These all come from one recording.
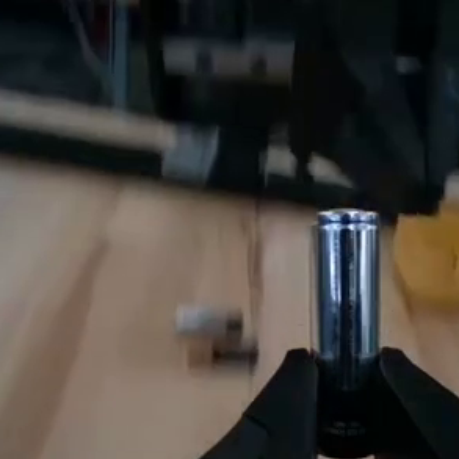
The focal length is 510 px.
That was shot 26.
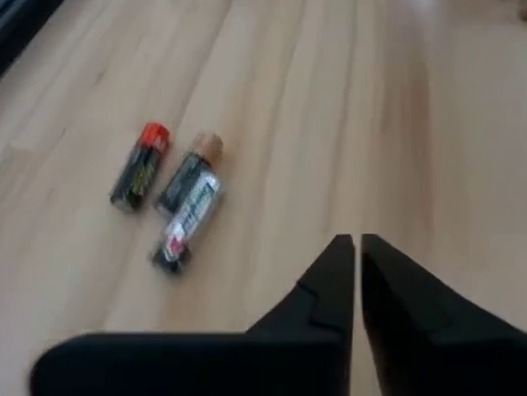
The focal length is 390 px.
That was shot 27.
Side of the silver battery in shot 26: right.
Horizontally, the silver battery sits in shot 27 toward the left.
